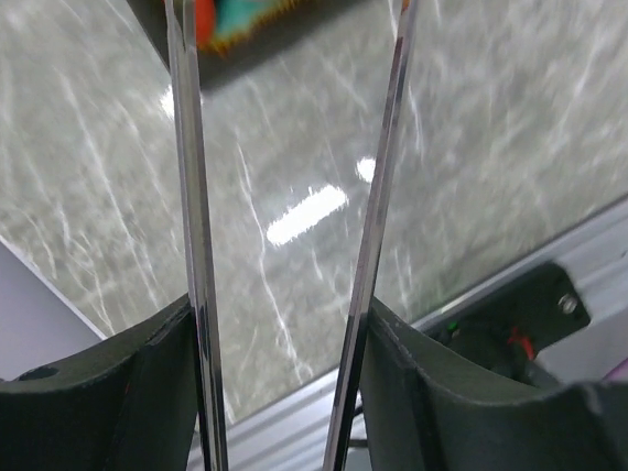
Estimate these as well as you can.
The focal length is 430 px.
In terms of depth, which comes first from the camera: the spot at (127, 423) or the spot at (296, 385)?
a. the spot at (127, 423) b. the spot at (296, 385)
a
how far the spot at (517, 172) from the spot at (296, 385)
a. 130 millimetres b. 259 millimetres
b
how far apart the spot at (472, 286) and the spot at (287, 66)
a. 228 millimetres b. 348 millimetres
a
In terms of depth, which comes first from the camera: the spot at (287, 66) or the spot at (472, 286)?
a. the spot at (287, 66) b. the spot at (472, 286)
a
